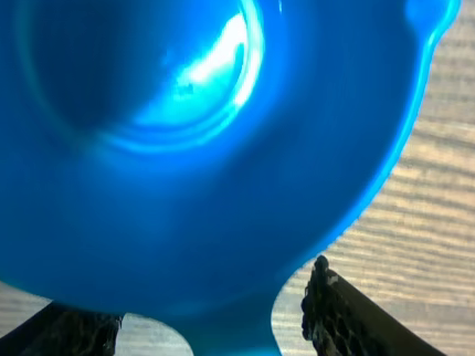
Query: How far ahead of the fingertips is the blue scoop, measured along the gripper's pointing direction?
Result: 0.9 in
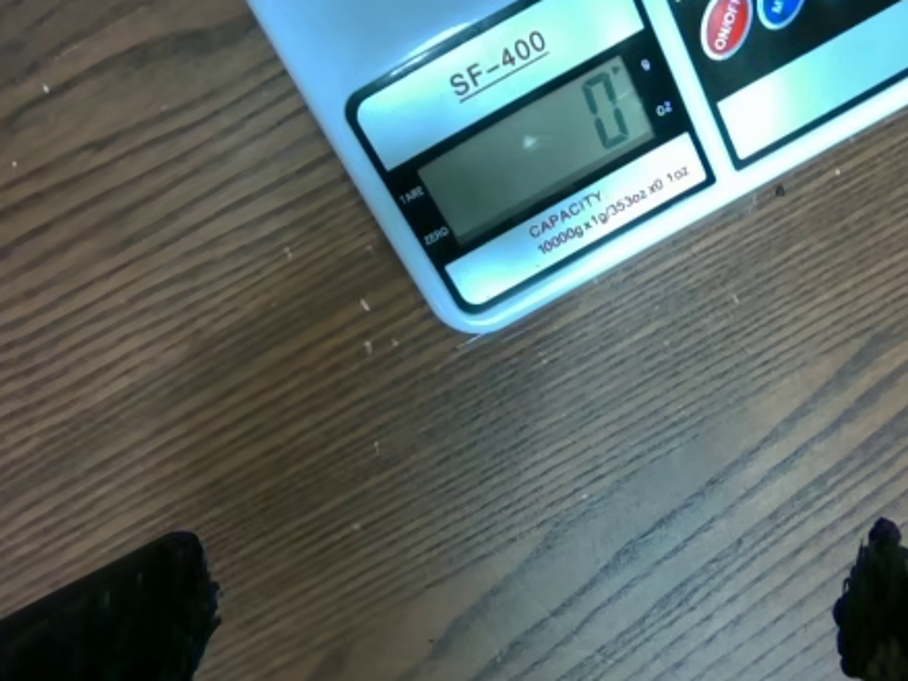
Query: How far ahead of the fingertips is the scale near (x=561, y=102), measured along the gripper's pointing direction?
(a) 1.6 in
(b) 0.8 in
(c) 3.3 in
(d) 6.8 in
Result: c
